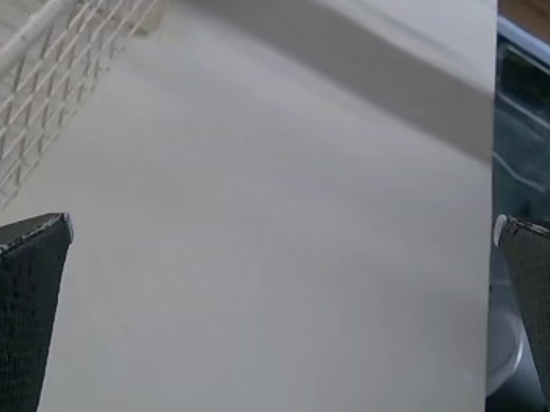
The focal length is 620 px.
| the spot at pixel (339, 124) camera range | 31.1 centimeters |
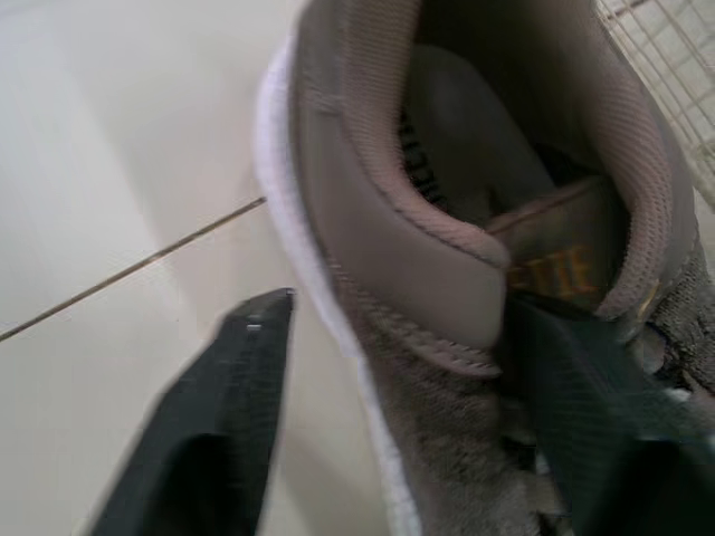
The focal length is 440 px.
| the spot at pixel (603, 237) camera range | 8.7 centimeters |
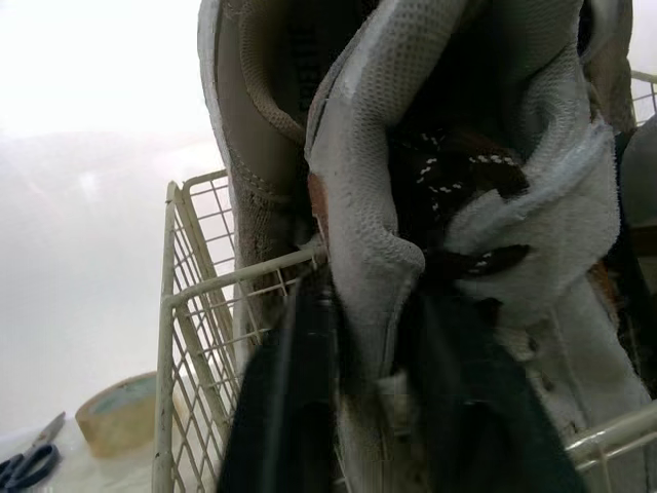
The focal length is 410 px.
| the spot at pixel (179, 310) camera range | 12.7 centimeters |
